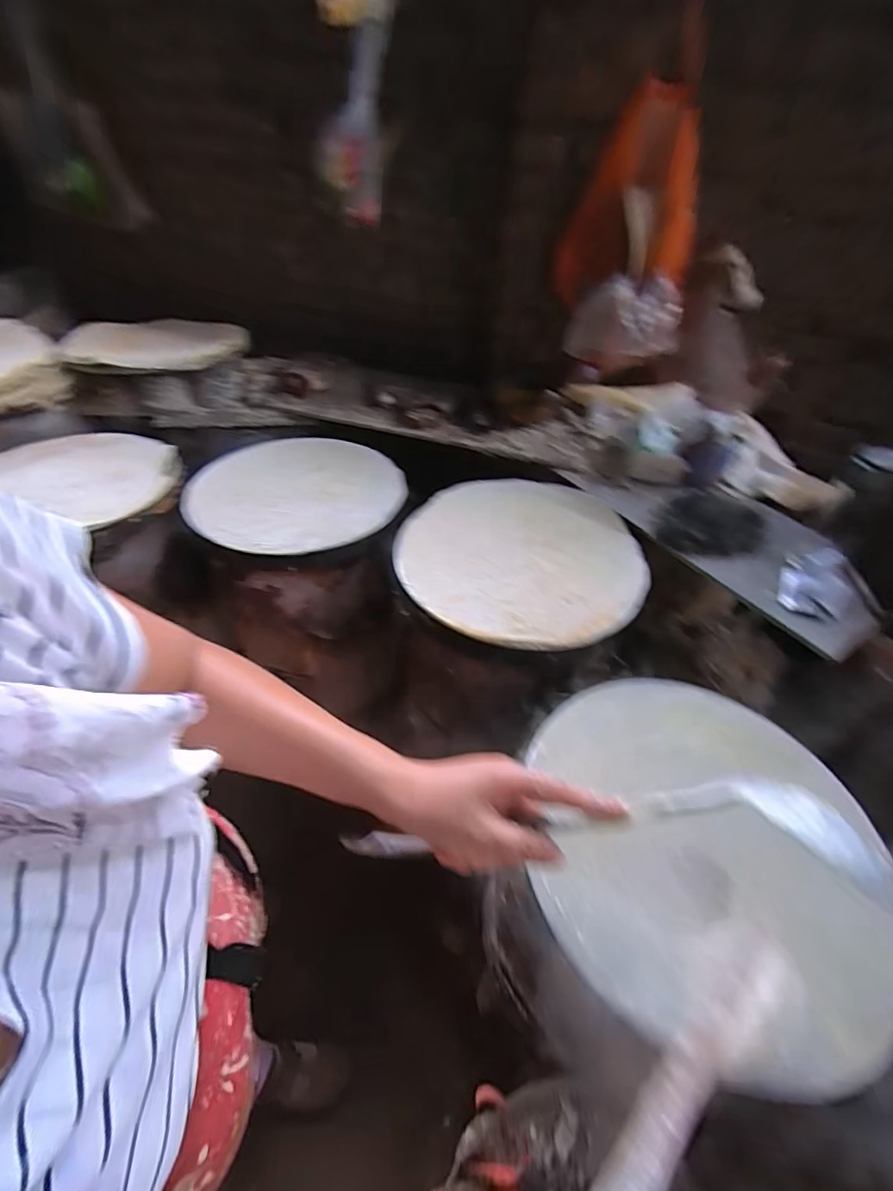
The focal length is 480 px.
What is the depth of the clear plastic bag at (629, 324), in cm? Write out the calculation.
Edges: (568, 324), (679, 324)
Physical span: about 20.4 cm
Span in pixels = 679 - 568 = 111 px
Distance = focal length * physical span / span in pixels = 480 * 20.4 / 111 = 88.2 cm
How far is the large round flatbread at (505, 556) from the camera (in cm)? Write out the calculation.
Edges: (392, 548), (651, 581)
Physical span: about 39.9 cm
Span in pixels = sqrt((651 - 392)^2 + (581 - 548)^2) = 261 px
Distance = focal length * physical span / span in pixels = 480 * 39.9 / 261 = 73.4 cm
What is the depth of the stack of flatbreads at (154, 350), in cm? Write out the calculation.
Edges: (58, 350), (250, 343)
Physical span: about 42.9 cm
Span in pixels = sqrt((250 - 58)^2 + (350 - 343)^2) = 192 px
Distance = focal length * physical span / span in pixels = 480 * 42.9 / 192 = 107.2 cm
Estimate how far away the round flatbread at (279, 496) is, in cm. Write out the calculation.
Edges: (179, 509), (406, 484)
Physical span: about 40.8 cm
Span in pixels = sqrt((406 - 179)^2 + (509 - 484)^2) = 228 px
Distance = focal length * physical span / span in pixels = 480 * 40.8 / 228 = 85.9 cm
